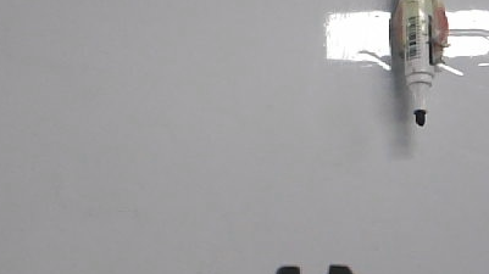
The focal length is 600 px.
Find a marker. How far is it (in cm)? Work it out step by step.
Pixel: (420, 26)
Edge pixels: (395, 9), (442, 2)
Span in pixels = √((442 − 395)² + (9 − 2)²) = 48 px
True span ≈ 2.6 cm
Depth = focal length × true span ÷ span in pixels = 600 × 2.6 ÷ 48 = 32.5 cm
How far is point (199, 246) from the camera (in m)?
0.292
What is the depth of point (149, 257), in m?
0.289
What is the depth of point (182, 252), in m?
0.291
